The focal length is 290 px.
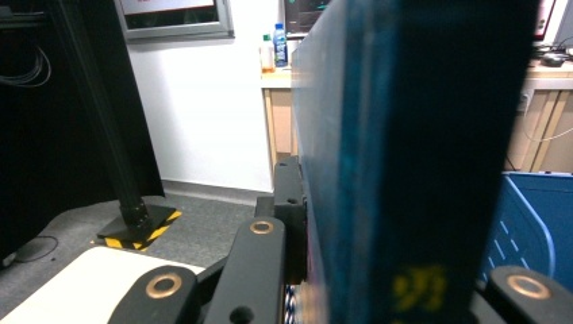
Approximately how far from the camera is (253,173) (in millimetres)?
1669

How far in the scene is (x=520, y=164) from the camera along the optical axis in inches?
49.37

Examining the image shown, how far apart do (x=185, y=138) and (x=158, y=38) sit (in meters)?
0.538

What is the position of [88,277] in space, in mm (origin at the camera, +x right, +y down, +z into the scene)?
(-348, 204, 515)

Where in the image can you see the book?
[411,154]

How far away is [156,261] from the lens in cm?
53.9

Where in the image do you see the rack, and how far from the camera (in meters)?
(527, 223), 0.183 meters

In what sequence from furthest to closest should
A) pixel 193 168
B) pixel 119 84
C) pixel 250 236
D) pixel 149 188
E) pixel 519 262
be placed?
pixel 193 168
pixel 149 188
pixel 119 84
pixel 519 262
pixel 250 236

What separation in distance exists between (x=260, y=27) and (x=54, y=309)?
1.203 m

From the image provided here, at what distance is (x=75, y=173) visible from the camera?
4.831 feet

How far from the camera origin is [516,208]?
0.646ft

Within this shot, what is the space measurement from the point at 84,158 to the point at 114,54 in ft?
1.824

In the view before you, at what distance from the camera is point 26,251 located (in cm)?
146.6

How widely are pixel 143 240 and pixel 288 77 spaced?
1083 millimetres

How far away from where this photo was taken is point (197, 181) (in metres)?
1.822

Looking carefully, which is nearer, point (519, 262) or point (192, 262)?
point (519, 262)

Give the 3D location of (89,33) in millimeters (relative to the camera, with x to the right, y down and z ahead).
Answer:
(-813, -542, 1211)

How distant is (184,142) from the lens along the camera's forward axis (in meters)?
1.705
